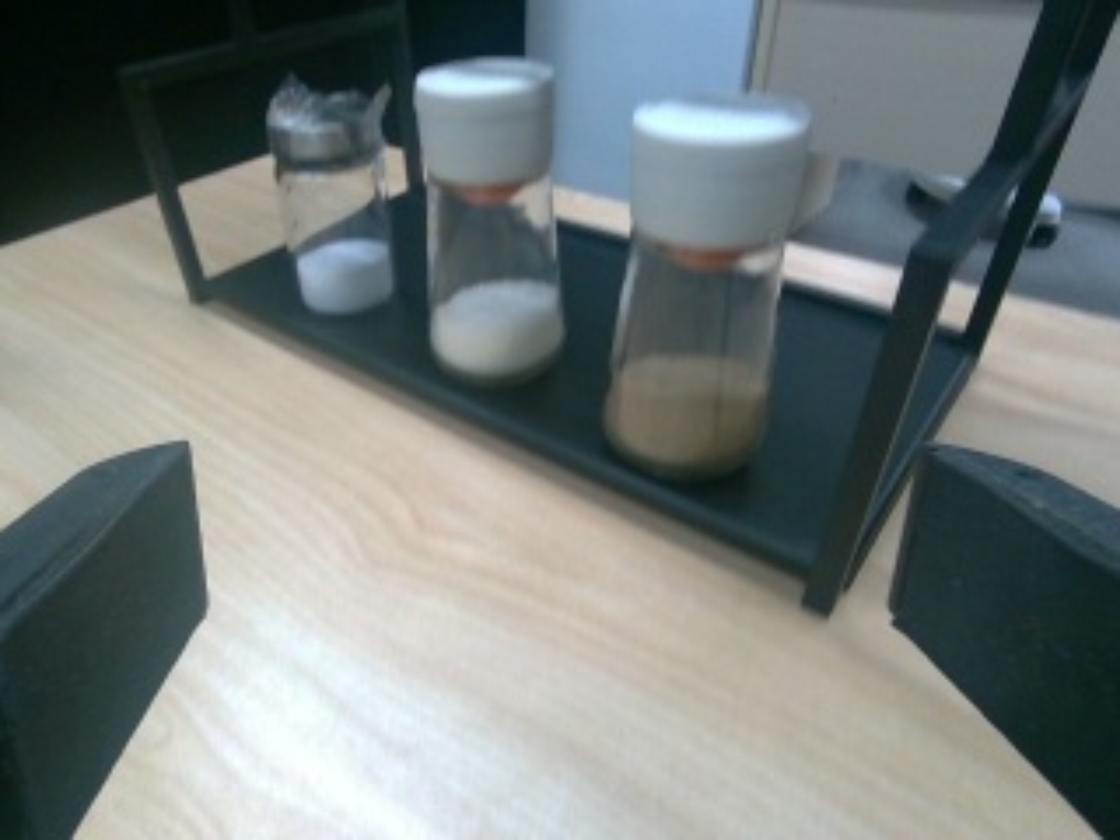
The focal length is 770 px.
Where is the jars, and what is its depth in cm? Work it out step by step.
Pixel: (491, 229)
Edge pixels: (427, 224), (556, 219)
Span in pixels = √((556 − 427)² + (224 − 219)²) = 129 px
Real span ≈ 5.5 cm
Distance from the camera = focal length × real span / span in pixels = 770 × 5.5 / 129 = 32.8 cm
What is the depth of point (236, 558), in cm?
28.4
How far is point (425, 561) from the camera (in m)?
0.275
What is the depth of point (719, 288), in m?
0.252
